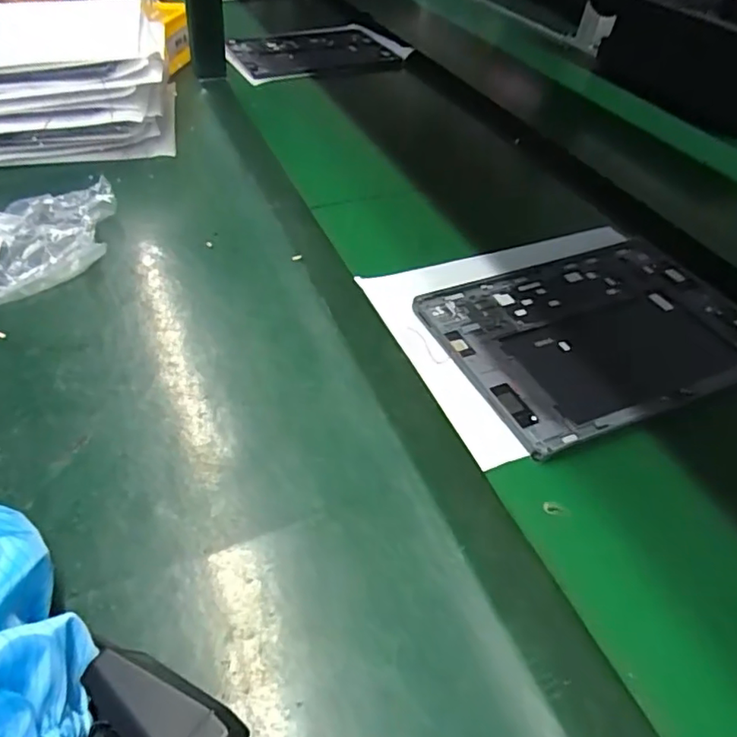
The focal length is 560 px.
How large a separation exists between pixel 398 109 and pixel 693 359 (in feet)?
1.85

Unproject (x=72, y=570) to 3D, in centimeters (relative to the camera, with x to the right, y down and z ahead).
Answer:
(-16.2, 10.9, 30.0)

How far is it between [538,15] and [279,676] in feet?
4.62

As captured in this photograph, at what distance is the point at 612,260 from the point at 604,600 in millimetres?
330

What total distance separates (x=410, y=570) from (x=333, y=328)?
19.2 centimetres

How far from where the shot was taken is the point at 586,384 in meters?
0.43

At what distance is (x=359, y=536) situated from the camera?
0.33 meters

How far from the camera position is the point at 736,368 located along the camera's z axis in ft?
1.50

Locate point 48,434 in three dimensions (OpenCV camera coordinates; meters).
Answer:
(-0.214, 0.043, 0.360)

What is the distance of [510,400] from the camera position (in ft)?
1.36

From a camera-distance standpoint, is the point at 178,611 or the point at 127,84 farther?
the point at 127,84

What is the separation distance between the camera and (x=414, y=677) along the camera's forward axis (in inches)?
11.03

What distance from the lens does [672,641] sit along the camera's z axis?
31.7cm

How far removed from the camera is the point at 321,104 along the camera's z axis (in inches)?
29.92

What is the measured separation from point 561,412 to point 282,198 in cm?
34.0

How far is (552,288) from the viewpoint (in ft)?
1.67

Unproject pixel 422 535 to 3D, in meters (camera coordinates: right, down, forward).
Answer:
(0.029, 0.092, 0.327)

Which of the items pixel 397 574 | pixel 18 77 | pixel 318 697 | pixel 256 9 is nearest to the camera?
pixel 318 697

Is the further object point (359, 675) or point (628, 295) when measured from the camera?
point (628, 295)

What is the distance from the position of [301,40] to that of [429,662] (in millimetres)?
981

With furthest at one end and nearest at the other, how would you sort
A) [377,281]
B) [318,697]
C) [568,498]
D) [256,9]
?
[256,9] → [377,281] → [568,498] → [318,697]

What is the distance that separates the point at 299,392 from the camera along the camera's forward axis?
39.5 centimetres

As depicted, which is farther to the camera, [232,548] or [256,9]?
[256,9]
